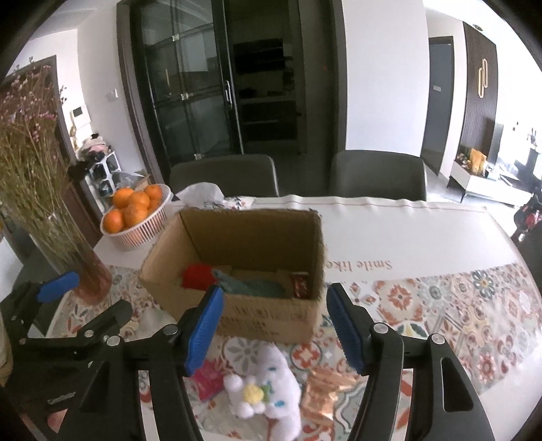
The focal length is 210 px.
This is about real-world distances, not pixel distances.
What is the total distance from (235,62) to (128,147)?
3.554 feet

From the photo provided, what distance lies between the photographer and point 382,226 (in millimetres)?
484

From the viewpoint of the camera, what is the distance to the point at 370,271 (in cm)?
39.0

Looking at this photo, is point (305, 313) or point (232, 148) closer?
point (305, 313)

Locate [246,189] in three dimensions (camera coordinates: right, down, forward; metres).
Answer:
(-0.082, -0.134, 0.622)

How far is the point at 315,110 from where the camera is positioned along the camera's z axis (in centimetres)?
130.7

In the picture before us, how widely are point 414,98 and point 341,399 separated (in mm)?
1569

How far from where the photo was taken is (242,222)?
327 mm

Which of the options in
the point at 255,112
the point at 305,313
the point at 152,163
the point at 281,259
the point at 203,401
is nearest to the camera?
the point at 305,313

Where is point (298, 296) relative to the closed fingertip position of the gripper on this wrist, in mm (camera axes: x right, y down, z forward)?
(40, 68, 209)

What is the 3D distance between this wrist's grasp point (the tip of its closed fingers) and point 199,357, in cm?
6.6

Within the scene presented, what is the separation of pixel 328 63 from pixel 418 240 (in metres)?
1.334

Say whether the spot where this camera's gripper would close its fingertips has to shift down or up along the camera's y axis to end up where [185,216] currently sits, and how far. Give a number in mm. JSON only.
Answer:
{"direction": "up", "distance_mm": 66}

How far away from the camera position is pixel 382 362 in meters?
0.056

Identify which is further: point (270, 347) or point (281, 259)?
point (281, 259)

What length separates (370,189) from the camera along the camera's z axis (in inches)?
24.15

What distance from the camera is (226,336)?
31.5cm

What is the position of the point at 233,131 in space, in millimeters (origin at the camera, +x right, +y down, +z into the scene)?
(-286, -730, 1348)

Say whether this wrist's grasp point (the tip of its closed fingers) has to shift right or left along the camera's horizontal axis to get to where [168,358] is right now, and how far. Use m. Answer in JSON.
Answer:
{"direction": "left", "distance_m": 0.039}

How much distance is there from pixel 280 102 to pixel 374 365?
1602 millimetres

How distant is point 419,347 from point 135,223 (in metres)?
0.572

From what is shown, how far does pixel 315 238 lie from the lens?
0.304 metres

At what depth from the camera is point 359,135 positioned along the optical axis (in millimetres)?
1180

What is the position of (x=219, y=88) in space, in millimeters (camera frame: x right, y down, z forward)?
(-375, -990, 1141)

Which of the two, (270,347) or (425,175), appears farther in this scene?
(425,175)

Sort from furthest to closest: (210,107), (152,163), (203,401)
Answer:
(152,163), (210,107), (203,401)

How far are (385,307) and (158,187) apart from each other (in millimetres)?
700
